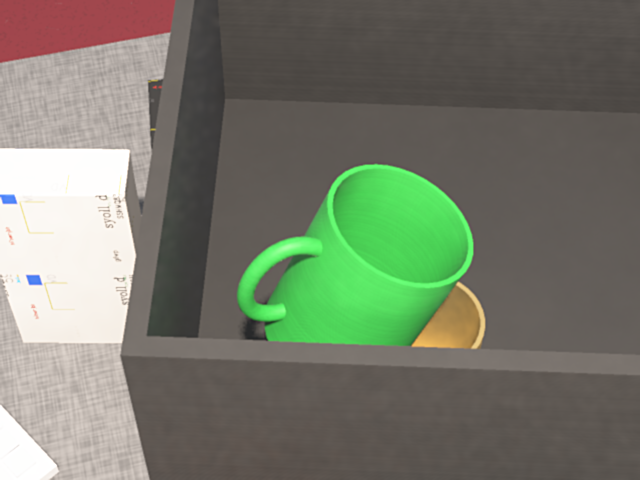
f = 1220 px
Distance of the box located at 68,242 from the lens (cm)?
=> 80.8 centimetres
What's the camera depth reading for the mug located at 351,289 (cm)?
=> 67.9 centimetres
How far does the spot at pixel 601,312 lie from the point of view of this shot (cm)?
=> 92.9 centimetres
